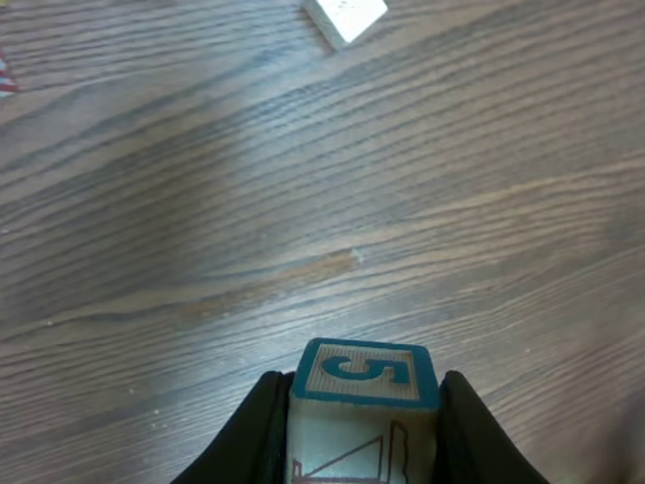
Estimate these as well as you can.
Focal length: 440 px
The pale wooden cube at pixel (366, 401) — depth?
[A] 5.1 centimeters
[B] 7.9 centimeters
B
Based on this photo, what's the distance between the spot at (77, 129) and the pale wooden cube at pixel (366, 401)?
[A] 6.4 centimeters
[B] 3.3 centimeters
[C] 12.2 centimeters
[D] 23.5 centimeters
D
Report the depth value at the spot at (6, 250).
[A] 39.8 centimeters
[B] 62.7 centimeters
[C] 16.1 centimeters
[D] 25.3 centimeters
D
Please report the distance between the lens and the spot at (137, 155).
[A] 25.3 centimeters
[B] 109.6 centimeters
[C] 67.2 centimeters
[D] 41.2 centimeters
A
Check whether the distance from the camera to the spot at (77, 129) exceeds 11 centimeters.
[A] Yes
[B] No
A
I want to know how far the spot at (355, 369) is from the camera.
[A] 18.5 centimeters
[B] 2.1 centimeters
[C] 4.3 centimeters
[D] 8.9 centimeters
D
